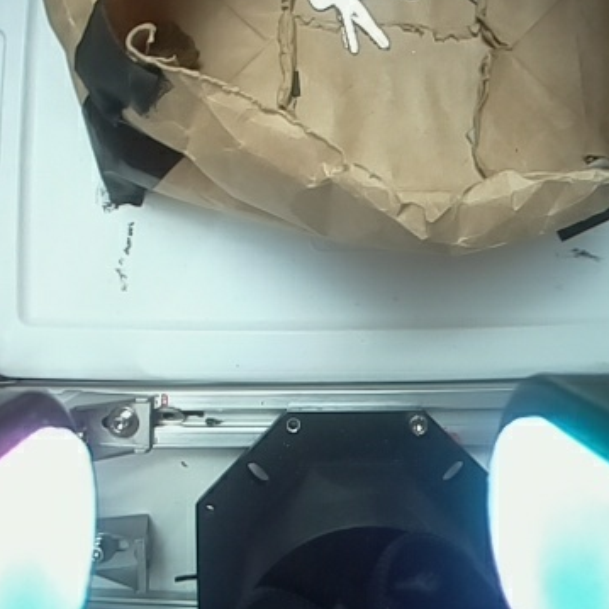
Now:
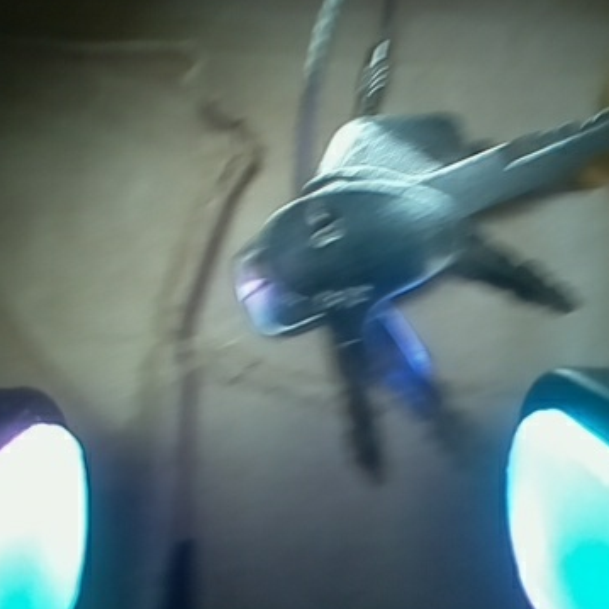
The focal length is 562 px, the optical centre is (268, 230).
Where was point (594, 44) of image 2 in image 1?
out of view
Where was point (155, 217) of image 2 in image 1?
out of view
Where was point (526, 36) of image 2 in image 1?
out of view
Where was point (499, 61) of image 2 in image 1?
out of view
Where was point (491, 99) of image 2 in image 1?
out of view
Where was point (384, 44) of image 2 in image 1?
out of view
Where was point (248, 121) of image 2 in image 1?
out of view
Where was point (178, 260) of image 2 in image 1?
out of view
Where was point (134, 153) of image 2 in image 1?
out of view
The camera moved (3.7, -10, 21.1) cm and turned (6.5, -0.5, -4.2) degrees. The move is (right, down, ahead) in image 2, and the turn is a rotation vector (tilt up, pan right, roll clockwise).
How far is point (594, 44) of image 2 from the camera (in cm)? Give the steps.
Match in image 1: out of view, so can't triangulate
Estimated depth ~ 10.2 cm
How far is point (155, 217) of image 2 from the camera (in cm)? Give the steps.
Match in image 1: out of view, so can't triangulate
Estimated depth ~ 10.0 cm
